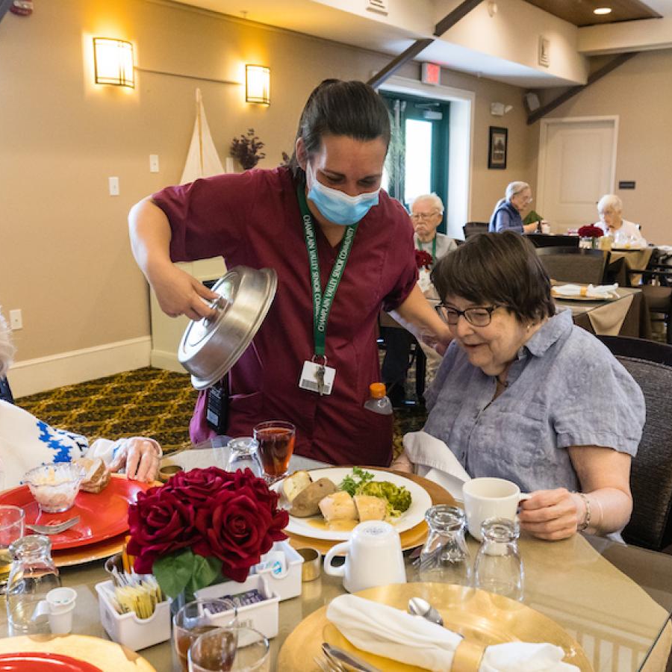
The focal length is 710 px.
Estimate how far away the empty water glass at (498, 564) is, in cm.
95.7
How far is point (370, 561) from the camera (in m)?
0.945
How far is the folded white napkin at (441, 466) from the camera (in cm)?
141.2
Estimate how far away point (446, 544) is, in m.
0.998
